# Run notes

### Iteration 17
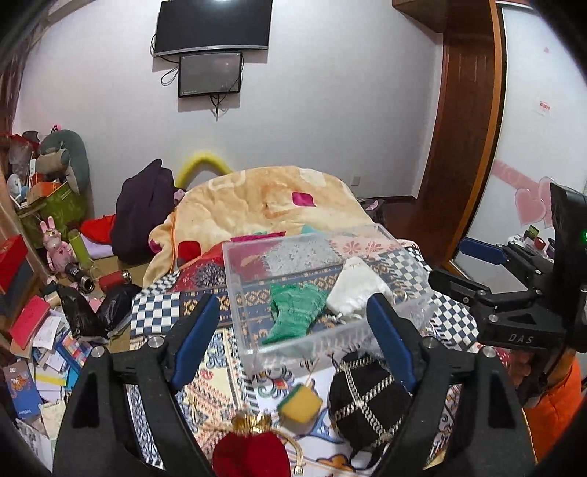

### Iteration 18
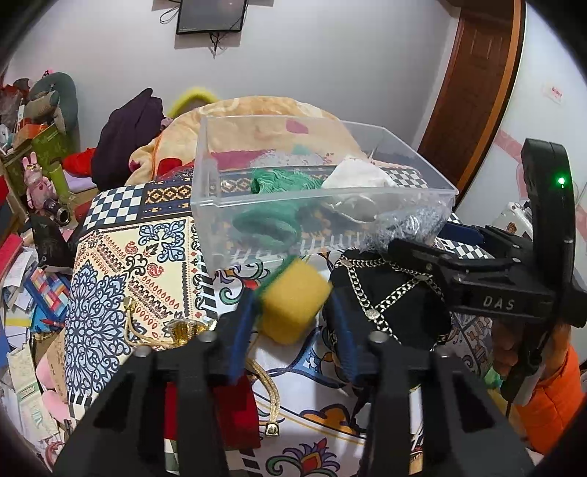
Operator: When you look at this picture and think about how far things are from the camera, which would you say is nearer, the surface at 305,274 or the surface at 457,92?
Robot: The nearer one is the surface at 305,274.
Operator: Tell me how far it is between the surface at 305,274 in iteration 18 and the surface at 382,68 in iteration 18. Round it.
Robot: About 2.0 metres apart.
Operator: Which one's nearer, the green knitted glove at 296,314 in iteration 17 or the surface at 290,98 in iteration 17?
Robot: That's the green knitted glove at 296,314 in iteration 17.
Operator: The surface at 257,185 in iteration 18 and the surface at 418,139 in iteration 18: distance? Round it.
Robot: About 2.5 metres, straight-line.
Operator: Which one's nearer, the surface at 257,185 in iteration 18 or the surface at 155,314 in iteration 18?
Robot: That would be the surface at 155,314 in iteration 18.
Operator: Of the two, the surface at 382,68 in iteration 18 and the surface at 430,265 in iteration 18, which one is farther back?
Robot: The surface at 382,68 in iteration 18, it's more distant.
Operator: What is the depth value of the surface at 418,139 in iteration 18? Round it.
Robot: Approximately 2.0 metres.
